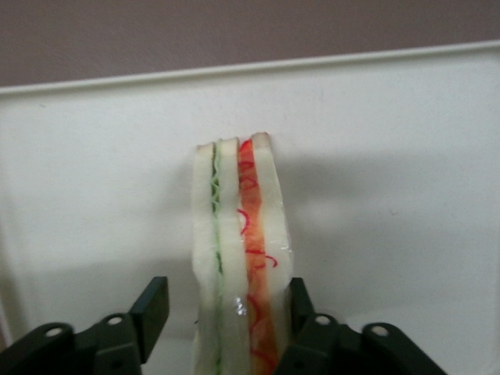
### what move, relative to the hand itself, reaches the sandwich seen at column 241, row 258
0.7 cm right; 2.5 cm up; 2.0 cm back.

